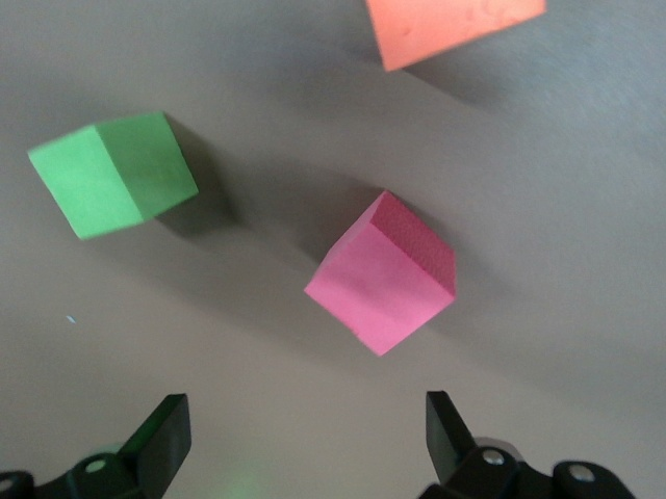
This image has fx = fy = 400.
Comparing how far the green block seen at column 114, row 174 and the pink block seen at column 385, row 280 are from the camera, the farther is the green block.
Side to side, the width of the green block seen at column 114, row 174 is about 59 millimetres.
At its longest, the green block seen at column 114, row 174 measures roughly 83 millimetres.
